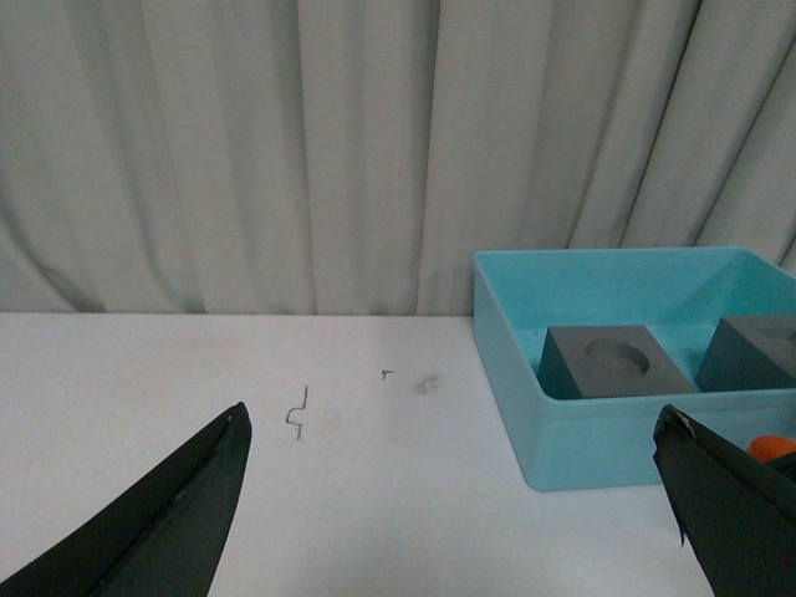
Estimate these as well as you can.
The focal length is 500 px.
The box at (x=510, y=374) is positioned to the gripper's right.
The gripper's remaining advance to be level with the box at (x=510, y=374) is twenty-five centimetres.
